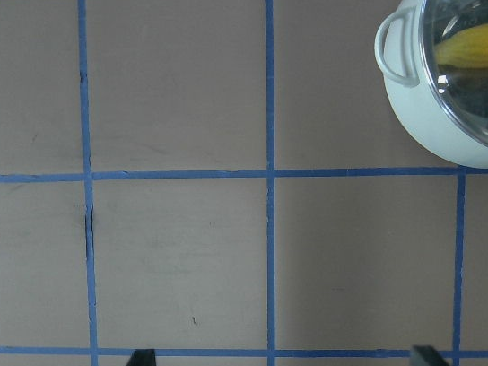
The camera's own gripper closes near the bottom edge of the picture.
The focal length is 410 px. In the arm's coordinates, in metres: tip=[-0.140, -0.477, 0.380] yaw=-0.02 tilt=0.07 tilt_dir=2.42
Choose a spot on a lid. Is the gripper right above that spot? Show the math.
Lid: at (474, 32)
Spot straight below the gripper: (273, 235)
Gap right in the picture: about 0.210 m
Gap up in the picture: about 0.221 m
Picture right, in the arm's axes = (cos(yaw), sin(yaw)) = (cos(-0.02), sin(-0.02)) = (1.000, -0.020)
Picture up, in the arm's axes = (-sin(yaw), cos(yaw)) = (0.020, 1.000)
Move = gap right * picture right + gap up * picture up = 0.210 * (1.000, -0.020) + 0.221 * (0.020, 1.000) = (0.214, 0.217) m
New position = tip + move = (-0.140, -0.477) + (0.214, 0.217) = (0.074, -0.260) m
Distance to move = sqrt(0.214^2 + 0.217^2) = 0.305 m
Lined up (within 0.02 m)? 0.305 >= 0.02, so no
